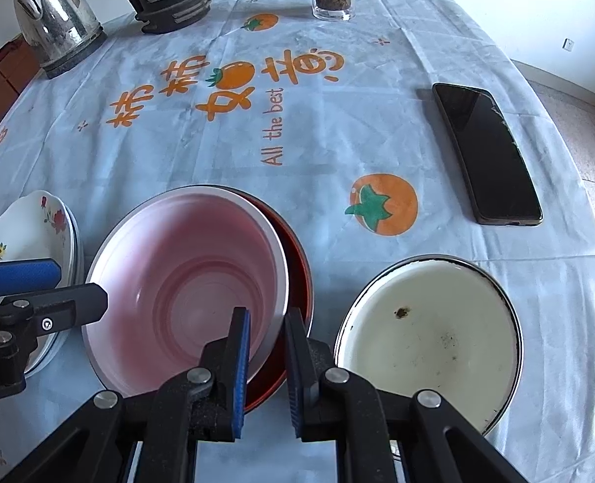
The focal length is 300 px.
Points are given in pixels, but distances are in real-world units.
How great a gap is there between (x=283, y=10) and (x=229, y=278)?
434 mm

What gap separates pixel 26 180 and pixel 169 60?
0.256 m

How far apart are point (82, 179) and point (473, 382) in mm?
380

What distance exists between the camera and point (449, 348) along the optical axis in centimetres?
17.1

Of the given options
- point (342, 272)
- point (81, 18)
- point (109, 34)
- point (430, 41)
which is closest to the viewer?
point (342, 272)

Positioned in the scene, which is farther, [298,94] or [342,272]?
[298,94]

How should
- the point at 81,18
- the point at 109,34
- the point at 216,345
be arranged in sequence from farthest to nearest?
the point at 109,34
the point at 81,18
the point at 216,345

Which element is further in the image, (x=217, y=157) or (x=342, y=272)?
(x=217, y=157)

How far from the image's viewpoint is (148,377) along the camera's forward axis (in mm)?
138

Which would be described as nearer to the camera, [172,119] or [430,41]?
[172,119]

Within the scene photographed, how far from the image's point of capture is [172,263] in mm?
172

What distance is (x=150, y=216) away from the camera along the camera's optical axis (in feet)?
0.512

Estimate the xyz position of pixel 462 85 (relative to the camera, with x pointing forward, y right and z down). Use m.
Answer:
(0.272, 0.191, -0.172)

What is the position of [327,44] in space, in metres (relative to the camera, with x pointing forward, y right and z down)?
(0.315, 0.044, -0.242)

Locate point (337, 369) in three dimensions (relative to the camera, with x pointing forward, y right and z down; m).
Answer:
(0.083, 0.013, 0.037)

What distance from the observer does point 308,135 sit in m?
0.250

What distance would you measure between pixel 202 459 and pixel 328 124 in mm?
279

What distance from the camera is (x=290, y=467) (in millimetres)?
148

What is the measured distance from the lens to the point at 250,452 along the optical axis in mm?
153

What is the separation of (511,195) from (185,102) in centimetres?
32.9

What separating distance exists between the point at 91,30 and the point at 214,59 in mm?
368

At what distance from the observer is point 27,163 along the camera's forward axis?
28.9 centimetres

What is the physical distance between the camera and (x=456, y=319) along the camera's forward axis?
0.557ft
